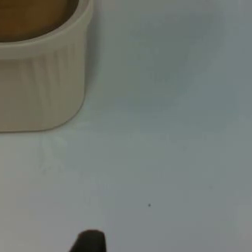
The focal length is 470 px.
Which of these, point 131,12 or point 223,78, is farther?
point 131,12

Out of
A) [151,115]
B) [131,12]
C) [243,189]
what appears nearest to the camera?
[243,189]

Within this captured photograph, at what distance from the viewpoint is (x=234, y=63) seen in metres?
0.58

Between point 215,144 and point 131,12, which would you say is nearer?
point 215,144

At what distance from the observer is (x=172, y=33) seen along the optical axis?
2.025ft

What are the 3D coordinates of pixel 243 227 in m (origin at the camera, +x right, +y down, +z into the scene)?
(0.107, 0.092, 0.426)

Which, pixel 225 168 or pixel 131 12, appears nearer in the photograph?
pixel 225 168

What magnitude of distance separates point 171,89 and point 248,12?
0.19 meters

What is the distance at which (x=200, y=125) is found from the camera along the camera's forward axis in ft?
1.67

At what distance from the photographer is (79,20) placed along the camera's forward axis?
0.42 meters

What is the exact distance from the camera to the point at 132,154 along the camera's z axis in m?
0.48

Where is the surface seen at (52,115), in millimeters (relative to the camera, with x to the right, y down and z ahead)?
(-77, -11, 489)

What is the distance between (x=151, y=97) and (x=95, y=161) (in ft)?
0.37

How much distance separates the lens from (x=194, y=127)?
50.8cm

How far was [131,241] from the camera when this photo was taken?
41.7 centimetres

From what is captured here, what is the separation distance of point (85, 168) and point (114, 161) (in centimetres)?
2.9

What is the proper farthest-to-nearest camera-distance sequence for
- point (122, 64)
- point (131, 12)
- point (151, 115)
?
point (131, 12), point (122, 64), point (151, 115)

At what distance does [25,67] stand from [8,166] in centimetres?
11.0

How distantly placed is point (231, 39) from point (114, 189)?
0.896ft

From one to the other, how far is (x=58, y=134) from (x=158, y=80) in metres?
0.14

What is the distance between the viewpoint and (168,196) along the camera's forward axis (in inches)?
17.65

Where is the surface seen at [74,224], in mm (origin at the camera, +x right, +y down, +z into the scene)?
(-47, 90, 429)

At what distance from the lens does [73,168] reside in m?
0.47
